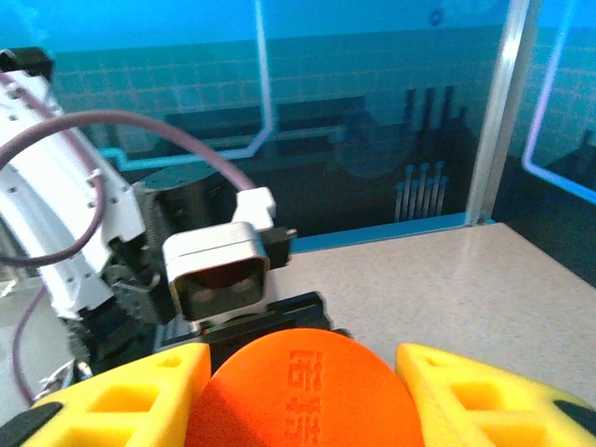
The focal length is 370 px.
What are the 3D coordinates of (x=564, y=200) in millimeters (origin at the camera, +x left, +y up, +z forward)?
(-500, 50, 679)

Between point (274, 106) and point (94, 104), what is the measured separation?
31.3 centimetres

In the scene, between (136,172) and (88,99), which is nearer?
(88,99)

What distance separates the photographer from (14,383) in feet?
1.689

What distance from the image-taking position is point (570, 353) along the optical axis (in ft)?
1.709

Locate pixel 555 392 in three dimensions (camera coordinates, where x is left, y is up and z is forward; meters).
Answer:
(-0.046, -0.030, 0.065)

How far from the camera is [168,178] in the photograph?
0.793ft

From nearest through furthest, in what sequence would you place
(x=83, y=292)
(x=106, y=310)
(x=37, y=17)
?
(x=83, y=292), (x=106, y=310), (x=37, y=17)

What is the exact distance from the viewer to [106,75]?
1.986 feet

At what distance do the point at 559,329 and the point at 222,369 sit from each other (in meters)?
0.656

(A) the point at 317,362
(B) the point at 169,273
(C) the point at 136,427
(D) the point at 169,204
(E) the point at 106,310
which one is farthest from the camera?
(E) the point at 106,310

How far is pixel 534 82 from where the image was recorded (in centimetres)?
71.2

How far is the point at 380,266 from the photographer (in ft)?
2.359

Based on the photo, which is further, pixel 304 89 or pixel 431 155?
pixel 431 155

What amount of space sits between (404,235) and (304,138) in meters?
0.321

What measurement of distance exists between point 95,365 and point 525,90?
2.916ft

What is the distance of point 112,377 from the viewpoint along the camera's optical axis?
7.2cm

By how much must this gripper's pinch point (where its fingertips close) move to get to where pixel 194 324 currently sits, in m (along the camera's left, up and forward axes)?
(0.058, -0.017, 0.101)

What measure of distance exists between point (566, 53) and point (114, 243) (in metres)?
0.782

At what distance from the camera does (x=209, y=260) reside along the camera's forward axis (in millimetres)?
151

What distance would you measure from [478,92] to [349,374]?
843 mm

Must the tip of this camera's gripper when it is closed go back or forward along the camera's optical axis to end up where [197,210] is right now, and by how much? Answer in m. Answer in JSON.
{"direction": "forward", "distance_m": 0.145}

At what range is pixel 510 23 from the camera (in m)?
0.696

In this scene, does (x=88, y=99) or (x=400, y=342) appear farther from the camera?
(x=88, y=99)

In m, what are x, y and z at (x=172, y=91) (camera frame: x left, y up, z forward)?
(0.223, 0.238, 0.638)

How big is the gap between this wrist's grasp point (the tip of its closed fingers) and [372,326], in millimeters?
520

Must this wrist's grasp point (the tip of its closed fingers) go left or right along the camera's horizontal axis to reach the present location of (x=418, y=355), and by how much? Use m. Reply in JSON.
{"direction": "right", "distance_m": 0.025}
